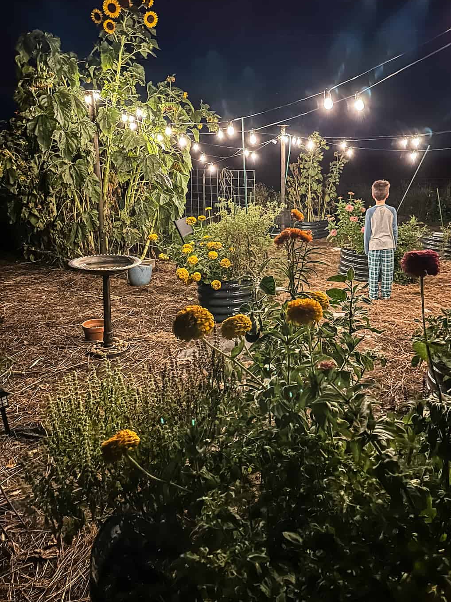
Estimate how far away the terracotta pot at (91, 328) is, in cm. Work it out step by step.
Opposite edges: (92, 318), (92, 341)
True size ≈ 17.9 cm
Apparent size = 341 − 318 = 23 px
Focal length ≈ 400 px
Distance = focal length × true size / apparent size = 400 × 17.9 / 23 = 311.3 cm
